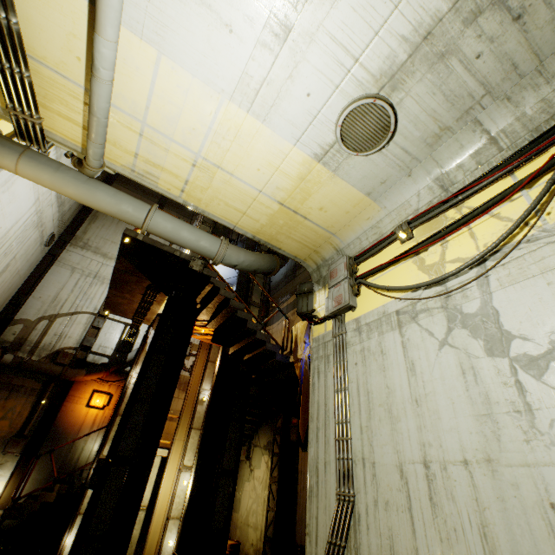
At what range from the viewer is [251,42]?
331 centimetres

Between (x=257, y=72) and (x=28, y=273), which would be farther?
(x=28, y=273)

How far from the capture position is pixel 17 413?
11305 mm

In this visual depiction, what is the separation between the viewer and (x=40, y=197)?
36.7 ft

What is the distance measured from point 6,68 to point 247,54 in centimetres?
321

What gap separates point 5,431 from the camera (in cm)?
1090

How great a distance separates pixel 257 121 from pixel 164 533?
1358 centimetres

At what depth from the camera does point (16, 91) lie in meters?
3.90

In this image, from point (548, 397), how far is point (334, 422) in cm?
268

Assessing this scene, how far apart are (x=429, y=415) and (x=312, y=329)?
2828mm

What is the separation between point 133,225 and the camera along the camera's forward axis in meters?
5.22

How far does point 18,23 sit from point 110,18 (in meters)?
1.28

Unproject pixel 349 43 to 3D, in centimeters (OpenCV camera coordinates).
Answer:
(83, -272, 323)

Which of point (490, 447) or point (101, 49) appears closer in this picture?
point (490, 447)

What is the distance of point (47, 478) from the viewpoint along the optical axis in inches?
430

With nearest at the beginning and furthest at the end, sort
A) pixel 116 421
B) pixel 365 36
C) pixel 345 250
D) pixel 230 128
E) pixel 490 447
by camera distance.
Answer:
pixel 490 447
pixel 365 36
pixel 230 128
pixel 345 250
pixel 116 421

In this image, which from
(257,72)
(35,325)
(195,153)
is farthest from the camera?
(35,325)

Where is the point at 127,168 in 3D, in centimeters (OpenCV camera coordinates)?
(-264, -192, 489)

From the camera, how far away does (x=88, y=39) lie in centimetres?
344

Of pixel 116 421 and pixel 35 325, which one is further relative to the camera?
pixel 35 325

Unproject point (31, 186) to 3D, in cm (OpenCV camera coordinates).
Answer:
(-906, -334, 1023)

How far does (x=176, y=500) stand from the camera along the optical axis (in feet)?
35.2

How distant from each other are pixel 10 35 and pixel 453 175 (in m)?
6.09
